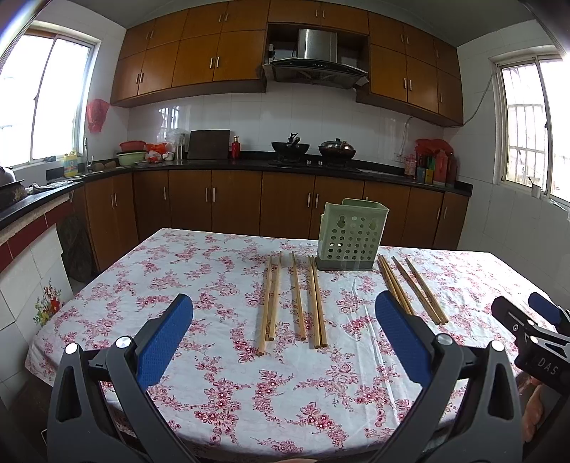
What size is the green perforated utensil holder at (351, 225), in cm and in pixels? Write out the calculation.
True size: about 15.4 cm
Opposite edges: (347, 270), (356, 199)
Size in pixels = sqrt((356 - 347)^2 + (270 - 199)^2) = 72 px
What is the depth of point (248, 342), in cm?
25.2
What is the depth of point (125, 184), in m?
1.43
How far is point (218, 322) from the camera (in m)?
0.28
